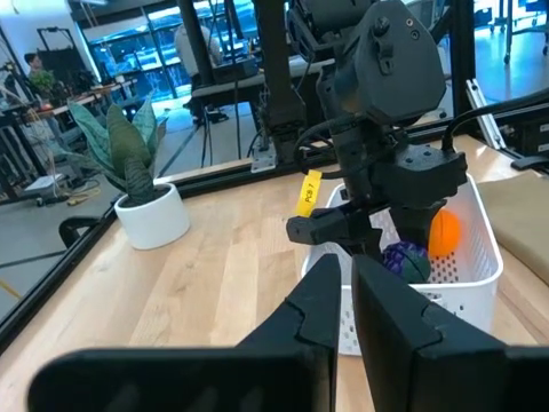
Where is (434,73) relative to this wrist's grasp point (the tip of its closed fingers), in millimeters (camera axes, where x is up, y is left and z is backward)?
(108, -84, -129)

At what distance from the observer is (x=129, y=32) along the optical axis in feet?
14.23

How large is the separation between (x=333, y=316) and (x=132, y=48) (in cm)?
488.2

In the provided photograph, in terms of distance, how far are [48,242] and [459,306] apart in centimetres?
339.9

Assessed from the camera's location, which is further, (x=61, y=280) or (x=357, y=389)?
(x=61, y=280)

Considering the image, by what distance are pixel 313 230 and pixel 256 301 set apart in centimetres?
16.7

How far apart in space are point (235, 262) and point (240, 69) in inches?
32.25

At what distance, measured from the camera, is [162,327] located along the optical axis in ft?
1.38

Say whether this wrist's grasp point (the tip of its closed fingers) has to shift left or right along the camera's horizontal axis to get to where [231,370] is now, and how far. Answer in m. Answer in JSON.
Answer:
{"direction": "left", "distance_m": 0.026}

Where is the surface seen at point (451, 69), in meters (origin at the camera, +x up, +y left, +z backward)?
(0.267, -0.345, -0.690)

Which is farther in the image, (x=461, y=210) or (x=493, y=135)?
(x=493, y=135)

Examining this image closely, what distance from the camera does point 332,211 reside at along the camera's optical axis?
0.31 m

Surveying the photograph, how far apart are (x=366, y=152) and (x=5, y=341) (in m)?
0.47

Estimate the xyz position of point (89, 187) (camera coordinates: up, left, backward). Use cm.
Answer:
(18.6, 182.2, -388.4)

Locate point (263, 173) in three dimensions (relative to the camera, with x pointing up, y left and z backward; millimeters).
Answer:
(65, 20, -752)

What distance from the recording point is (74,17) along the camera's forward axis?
4261 millimetres

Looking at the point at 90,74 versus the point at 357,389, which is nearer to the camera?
the point at 357,389

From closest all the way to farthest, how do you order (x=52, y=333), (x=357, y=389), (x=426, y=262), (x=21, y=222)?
(x=357, y=389) < (x=426, y=262) < (x=52, y=333) < (x=21, y=222)

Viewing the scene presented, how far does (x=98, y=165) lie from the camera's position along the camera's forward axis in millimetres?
585

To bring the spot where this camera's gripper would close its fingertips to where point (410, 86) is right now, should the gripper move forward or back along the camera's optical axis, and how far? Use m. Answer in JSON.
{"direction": "forward", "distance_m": 0.125}

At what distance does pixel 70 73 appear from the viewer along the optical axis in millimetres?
4237

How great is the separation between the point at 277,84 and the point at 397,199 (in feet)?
1.25

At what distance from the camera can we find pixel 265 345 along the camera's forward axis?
0.06 m

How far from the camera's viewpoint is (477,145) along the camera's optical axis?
643mm

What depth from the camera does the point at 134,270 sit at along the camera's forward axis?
21.83 inches

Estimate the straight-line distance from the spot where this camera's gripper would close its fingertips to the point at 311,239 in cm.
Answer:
18.0

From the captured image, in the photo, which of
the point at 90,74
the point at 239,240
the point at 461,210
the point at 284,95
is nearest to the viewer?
the point at 461,210
